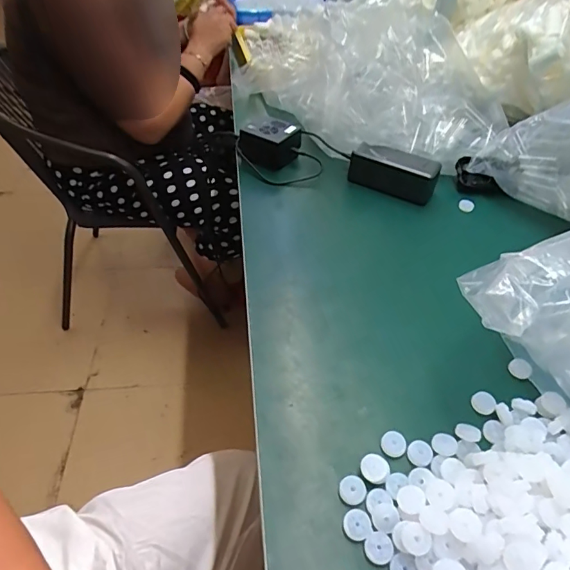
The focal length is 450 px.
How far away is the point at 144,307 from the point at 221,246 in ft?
1.92

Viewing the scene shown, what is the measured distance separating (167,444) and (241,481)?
682 mm

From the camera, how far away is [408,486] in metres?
0.35

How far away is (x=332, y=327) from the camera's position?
1.667 ft

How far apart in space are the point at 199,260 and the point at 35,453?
0.67m

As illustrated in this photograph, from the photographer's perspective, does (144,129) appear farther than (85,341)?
No

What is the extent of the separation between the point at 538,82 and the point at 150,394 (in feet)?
3.78

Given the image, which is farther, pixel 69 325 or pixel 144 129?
pixel 69 325

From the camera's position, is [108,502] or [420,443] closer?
[420,443]

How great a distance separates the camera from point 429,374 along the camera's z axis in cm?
46.9

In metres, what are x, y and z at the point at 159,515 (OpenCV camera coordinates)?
(-0.147, 0.269, 0.521)

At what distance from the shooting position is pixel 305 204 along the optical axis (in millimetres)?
697

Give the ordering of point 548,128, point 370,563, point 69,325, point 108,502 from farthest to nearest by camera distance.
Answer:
point 69,325
point 548,128
point 108,502
point 370,563

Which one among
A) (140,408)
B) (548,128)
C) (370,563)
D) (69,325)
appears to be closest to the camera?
(370,563)

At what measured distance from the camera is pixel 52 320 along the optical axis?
156.9cm

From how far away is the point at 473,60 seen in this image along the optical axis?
2.713ft

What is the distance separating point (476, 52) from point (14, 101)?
1.10m

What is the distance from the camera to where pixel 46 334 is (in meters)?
1.55

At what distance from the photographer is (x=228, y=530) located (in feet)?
1.77

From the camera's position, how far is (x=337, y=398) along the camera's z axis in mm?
431

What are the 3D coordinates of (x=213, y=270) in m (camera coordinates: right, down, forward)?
(-0.220, -0.044, 1.368)

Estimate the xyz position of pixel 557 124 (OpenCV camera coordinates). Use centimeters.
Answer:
(37.8, -22.3, 61.8)

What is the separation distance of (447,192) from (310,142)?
254mm
